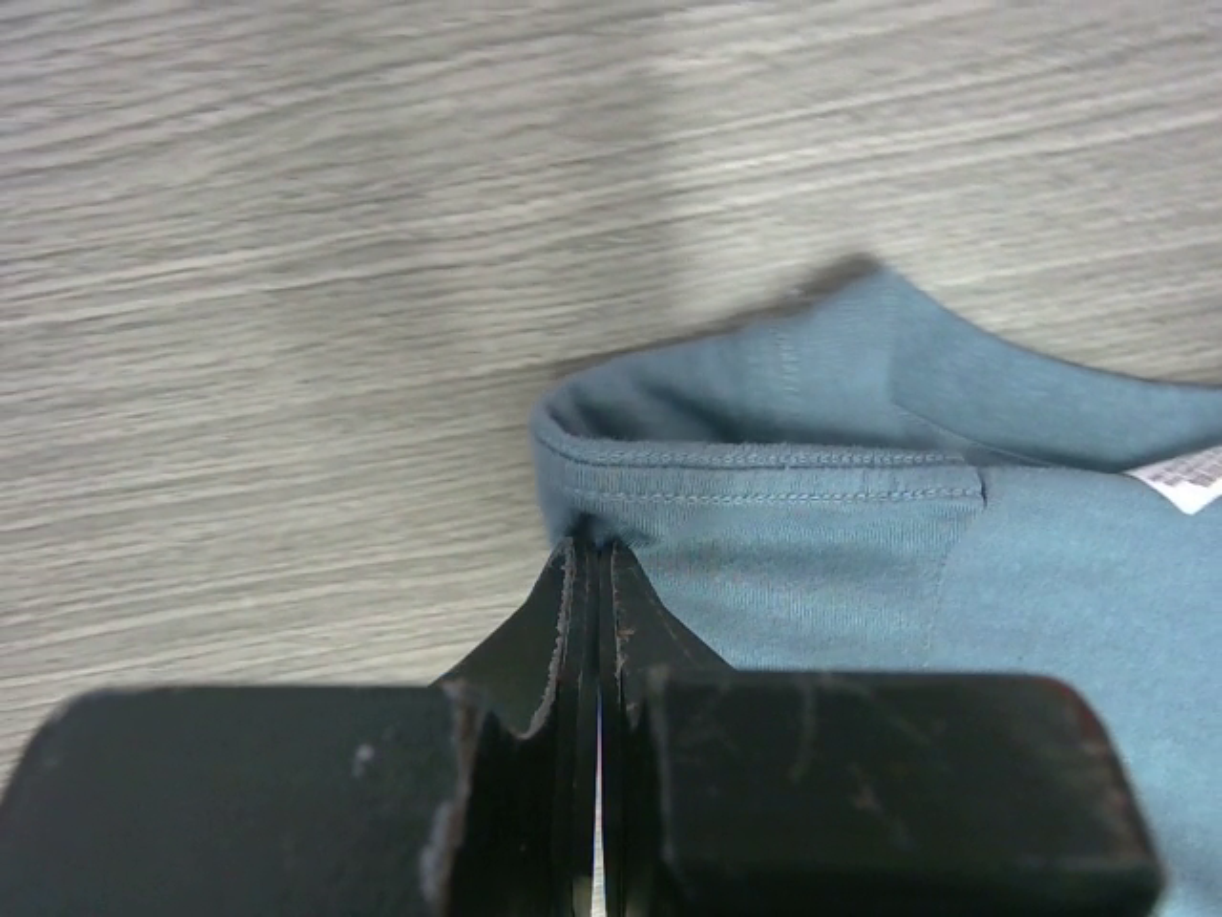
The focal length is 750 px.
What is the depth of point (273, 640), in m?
0.172
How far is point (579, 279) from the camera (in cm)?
14.9
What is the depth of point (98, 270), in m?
0.144
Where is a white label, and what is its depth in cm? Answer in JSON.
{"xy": [1190, 478], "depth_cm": 16.3}
